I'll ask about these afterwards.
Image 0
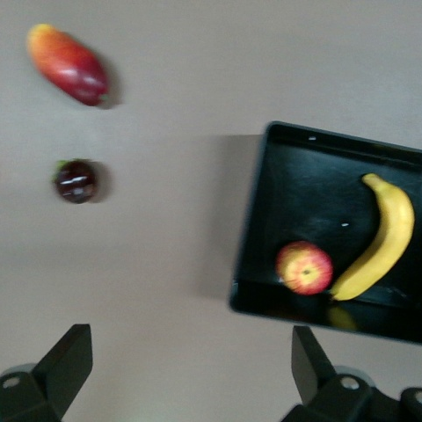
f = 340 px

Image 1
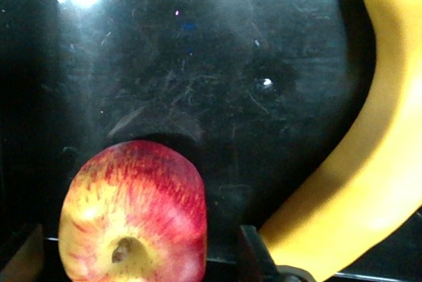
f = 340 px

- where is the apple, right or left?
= left
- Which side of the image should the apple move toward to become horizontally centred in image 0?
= left
